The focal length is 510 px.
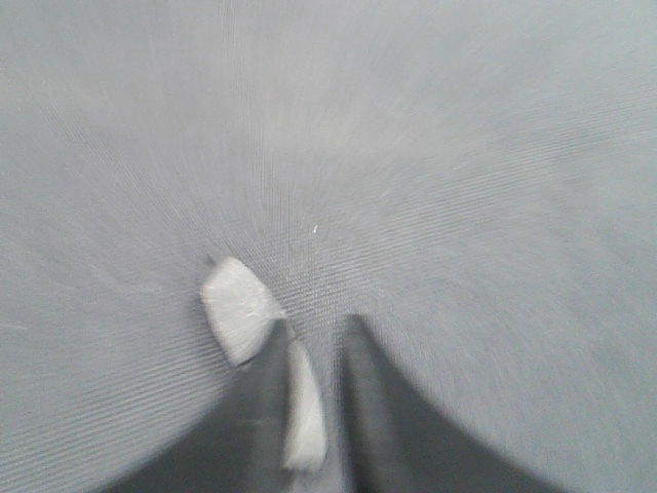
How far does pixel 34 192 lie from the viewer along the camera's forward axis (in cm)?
26.0

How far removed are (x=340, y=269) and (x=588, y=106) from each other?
24.4cm

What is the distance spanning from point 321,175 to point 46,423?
187 millimetres

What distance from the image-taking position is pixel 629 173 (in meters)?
0.365

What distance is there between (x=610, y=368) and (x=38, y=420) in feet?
0.994

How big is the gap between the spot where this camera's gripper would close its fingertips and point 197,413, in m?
0.143

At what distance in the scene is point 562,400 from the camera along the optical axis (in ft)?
0.932

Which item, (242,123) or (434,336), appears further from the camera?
(242,123)

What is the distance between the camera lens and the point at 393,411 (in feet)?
0.256

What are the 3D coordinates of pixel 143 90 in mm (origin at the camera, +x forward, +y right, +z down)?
(299, -102, -78)

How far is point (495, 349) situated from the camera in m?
0.287

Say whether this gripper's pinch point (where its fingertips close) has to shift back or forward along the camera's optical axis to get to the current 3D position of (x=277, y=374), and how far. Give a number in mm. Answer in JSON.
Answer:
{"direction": "back", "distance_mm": 32}

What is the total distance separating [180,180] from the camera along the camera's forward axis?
0.282 meters

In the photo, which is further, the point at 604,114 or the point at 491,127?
the point at 604,114

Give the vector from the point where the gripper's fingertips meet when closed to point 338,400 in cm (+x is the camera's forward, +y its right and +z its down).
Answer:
(13.6, 1.0, 5.8)

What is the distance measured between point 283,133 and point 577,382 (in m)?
0.224

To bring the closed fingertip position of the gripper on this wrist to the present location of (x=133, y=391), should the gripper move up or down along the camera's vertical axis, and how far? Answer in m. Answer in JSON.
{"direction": "down", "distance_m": 0.047}

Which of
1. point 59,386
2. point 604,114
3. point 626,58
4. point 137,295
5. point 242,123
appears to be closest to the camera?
point 59,386

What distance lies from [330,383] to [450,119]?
0.195 metres

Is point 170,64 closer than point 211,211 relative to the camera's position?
No

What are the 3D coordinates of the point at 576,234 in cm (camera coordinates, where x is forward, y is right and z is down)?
(33.2, 16.8, 0.7)

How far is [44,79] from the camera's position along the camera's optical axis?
0.940 ft

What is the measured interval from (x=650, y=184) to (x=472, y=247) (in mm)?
160

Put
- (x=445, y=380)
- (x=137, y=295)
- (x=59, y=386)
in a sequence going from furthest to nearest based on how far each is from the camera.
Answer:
(x=445, y=380)
(x=137, y=295)
(x=59, y=386)

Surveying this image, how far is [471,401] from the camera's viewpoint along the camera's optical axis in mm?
272

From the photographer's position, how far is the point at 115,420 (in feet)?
0.753

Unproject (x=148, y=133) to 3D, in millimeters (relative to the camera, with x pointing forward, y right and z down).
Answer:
(289, -96, -52)
